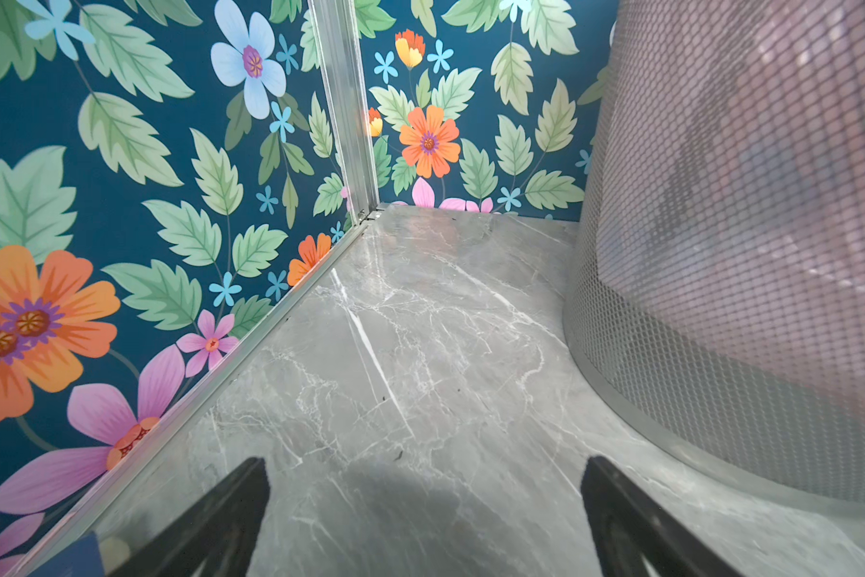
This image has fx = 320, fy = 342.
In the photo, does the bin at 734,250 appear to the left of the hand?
No.

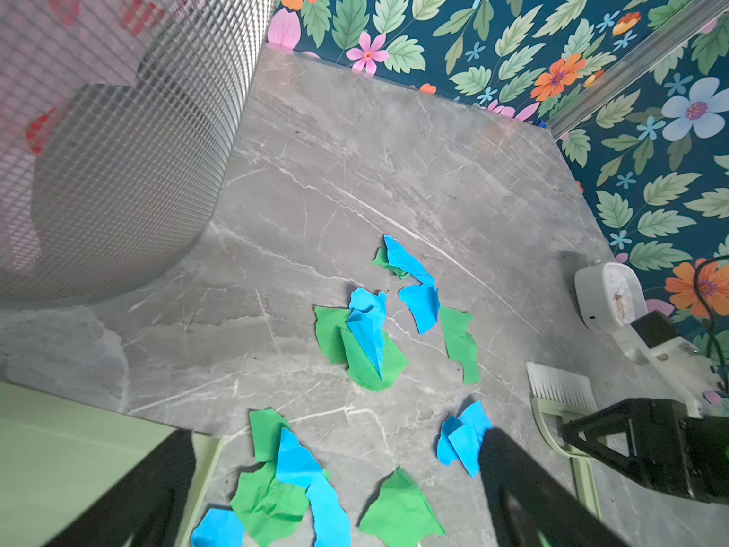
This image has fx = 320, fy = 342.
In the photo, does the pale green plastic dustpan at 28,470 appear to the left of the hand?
Yes.

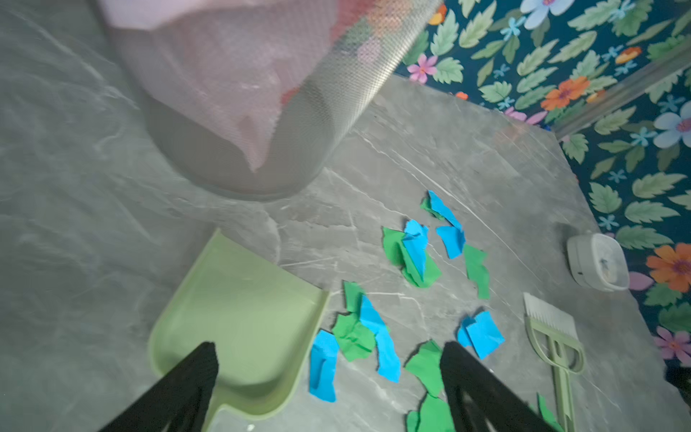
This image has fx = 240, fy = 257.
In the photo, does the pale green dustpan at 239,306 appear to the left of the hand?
Yes.

